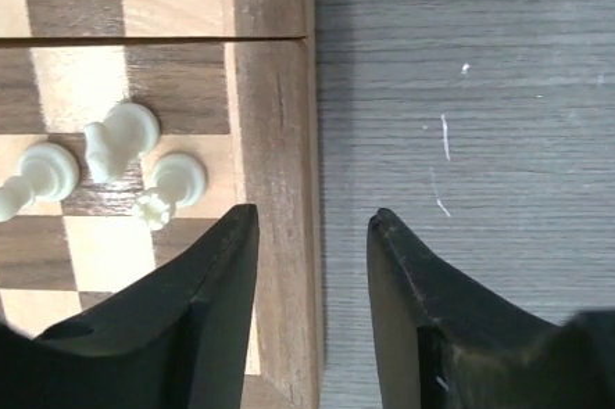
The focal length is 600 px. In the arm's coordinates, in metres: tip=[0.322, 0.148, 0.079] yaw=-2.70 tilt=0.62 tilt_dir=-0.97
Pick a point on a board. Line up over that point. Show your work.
Board: at (6, 97)
Going straight down, the gripper lands at: (333, 147)
Offset right in the picture ≈ -0.102 m
Offset up in the picture ≈ 0.022 m
Picture right, in the arm's axes = (cos(yaw), sin(yaw)) = (cos(-2.70), sin(-2.70)) = (-0.904, -0.427)
Picture up, in the arm's axes = (-sin(yaw), cos(yaw)) = (0.427, -0.904)
Move = offset right · picture right + offset up · picture up = -0.102 · (-0.904, -0.427) + 0.022 · (0.427, -0.904) = (0.102, 0.024) m
Goal = tip + move = (0.322, 0.148) + (0.102, 0.024) = (0.424, 0.172) m
Length of the move = √(0.102² + 0.024²) = 0.105 m
Lined up before moving (within 0.02 m)? 0.105 ≥ 0.02, so no
